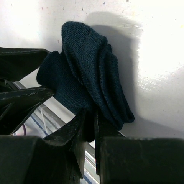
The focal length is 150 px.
farther from camera (the socks at <86, 82> vs pixel <137, 90>) = the socks at <86, 82>
foreground pick, pixel <22, 42> vs pixel <118, 42> = pixel <118, 42>
spatial distance the socks at <86, 82> to pixel <118, 42> = 4.1 centimetres
pixel <100, 13> camera range = 10.9 centimetres
pixel <182, 24> camera distance = 7.2 centimetres
pixel <106, 94> distance from lens = 11.4 centimetres
distance between pixel <95, 169> and pixel <106, 94> = 14.0 centimetres
distance between pixel <100, 13> and pixel <22, 42> = 19.7 centimetres
